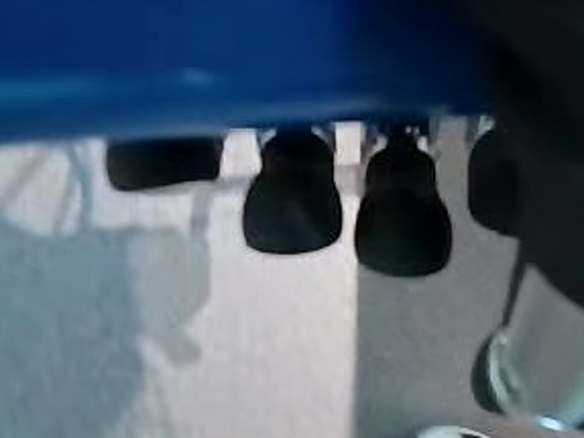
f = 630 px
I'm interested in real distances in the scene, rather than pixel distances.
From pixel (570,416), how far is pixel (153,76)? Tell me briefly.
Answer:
roughly 0.064 m
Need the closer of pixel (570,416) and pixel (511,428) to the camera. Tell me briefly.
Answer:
The closer one is pixel (570,416).
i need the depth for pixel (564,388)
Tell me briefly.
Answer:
Roughly 0.072 m.
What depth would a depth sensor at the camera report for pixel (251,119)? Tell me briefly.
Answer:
0.070 m.
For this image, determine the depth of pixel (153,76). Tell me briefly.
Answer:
Depth: 0.064 m.
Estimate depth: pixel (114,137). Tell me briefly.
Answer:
Approximately 0.069 m.
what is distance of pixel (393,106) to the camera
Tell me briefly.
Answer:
0.071 m from the camera.
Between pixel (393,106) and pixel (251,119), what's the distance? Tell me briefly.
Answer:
It's about 0.015 m.
